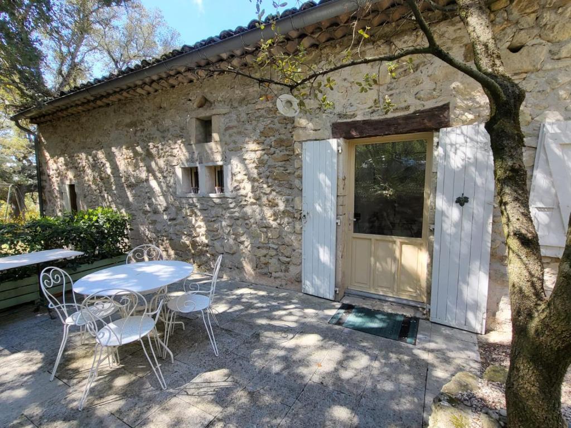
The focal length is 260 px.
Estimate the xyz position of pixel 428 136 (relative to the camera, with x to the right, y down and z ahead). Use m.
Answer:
(1.69, -0.91, 3.04)

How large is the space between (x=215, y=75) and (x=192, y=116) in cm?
79

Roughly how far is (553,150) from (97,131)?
744cm

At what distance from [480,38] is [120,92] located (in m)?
5.47

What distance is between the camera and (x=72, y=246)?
405 centimetres

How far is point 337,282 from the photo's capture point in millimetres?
3465

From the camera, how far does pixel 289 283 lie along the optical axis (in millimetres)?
3854

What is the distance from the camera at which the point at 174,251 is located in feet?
16.2

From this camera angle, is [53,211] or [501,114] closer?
[501,114]

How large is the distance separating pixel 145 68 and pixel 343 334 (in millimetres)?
4736

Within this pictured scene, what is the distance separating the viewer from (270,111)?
12.3 feet

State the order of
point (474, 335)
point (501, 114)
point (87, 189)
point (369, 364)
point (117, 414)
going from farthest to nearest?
1. point (87, 189)
2. point (474, 335)
3. point (369, 364)
4. point (117, 414)
5. point (501, 114)

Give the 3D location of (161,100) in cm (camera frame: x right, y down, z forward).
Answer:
(-228, -209, 472)

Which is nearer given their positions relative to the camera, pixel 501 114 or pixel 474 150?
pixel 501 114

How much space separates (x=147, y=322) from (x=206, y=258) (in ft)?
8.37

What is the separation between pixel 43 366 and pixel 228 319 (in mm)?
1636

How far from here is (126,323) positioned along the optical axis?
212 cm

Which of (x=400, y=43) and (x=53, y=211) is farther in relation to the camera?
(x=53, y=211)

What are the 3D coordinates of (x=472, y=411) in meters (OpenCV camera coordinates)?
(0.97, 1.03, 1.34)

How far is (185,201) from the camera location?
4.70m

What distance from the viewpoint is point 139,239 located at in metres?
5.36

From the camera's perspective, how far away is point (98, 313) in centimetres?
219

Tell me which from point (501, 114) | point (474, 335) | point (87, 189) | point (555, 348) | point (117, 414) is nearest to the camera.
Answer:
point (555, 348)
